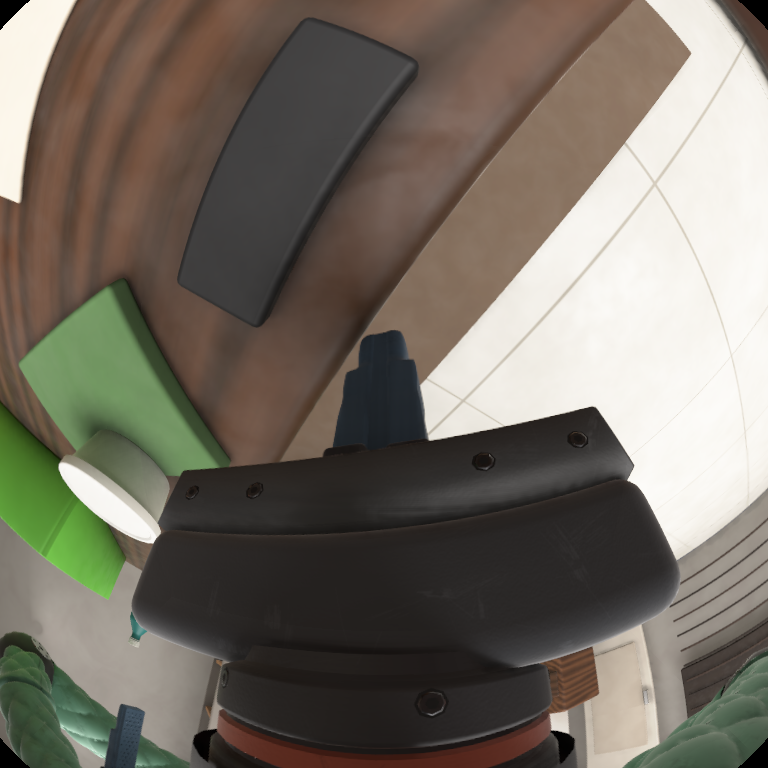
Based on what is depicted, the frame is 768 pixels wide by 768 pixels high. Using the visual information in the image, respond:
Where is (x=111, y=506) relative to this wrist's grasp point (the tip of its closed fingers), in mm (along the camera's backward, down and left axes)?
(-14, 111, 212)

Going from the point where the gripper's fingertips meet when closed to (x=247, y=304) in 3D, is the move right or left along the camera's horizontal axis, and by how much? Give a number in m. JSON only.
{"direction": "left", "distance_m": 0.060}

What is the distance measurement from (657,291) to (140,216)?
77.3 centimetres

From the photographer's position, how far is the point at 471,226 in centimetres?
43.5

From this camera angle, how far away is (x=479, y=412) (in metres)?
0.662

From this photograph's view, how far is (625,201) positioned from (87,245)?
2.278ft

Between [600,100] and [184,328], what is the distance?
2.084 ft

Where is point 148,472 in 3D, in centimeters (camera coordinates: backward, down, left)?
(-18.8, 6.8, 18.0)

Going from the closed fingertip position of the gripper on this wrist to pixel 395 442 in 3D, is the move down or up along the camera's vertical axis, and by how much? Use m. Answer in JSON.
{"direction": "down", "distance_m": 0.032}

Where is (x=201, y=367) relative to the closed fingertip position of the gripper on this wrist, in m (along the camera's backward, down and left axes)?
(-0.012, 0.007, 0.108)

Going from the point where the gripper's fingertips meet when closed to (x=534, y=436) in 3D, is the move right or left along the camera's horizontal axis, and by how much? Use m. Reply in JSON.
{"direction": "right", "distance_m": 0.030}

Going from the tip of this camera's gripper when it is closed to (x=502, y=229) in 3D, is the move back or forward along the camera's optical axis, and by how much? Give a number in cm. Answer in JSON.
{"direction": "forward", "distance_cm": 28.0}

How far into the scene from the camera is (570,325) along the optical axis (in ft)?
1.721

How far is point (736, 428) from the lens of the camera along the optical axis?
654mm

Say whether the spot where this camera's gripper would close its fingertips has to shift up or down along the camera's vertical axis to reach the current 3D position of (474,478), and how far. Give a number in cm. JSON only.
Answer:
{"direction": "down", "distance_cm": 3.4}

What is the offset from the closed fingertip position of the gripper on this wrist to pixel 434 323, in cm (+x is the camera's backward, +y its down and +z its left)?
(-38.8, -9.0, -8.8)

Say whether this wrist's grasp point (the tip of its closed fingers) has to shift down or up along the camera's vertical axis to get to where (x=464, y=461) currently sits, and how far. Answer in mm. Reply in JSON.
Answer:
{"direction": "down", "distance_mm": 32}

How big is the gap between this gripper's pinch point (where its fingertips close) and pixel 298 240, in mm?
67

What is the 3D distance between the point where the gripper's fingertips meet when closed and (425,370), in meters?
0.453

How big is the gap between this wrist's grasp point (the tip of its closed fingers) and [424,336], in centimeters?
41.6
